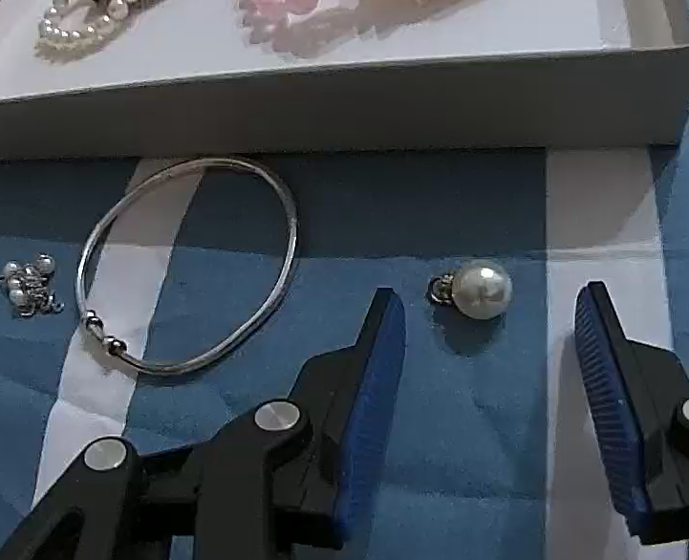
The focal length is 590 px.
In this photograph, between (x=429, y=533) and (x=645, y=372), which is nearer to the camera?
(x=645, y=372)

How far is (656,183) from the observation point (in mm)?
132

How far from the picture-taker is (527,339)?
0.126 metres

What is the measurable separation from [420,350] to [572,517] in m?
0.050

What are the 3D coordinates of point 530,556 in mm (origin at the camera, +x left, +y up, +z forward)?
(-33, -57, 105)

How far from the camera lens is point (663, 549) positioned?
96mm

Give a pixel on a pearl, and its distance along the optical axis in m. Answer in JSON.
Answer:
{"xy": [482, 290], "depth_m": 0.125}

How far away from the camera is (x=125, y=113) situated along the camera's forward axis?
0.167 metres

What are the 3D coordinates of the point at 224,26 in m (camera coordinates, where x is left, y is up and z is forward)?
(0.051, 0.096, 0.215)

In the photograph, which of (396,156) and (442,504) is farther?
(396,156)

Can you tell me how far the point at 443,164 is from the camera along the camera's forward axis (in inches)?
6.07

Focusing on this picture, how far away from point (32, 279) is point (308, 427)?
13.3 cm

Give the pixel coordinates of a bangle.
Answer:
(189,265)

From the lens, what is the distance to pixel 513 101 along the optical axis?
0.434 ft

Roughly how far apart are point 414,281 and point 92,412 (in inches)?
3.75

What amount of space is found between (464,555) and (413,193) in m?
0.091

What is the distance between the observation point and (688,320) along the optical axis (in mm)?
115

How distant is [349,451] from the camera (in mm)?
83

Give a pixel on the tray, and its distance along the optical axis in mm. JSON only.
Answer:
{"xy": [292, 130], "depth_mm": 158}

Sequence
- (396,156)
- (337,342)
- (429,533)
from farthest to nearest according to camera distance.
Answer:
(396,156) → (337,342) → (429,533)
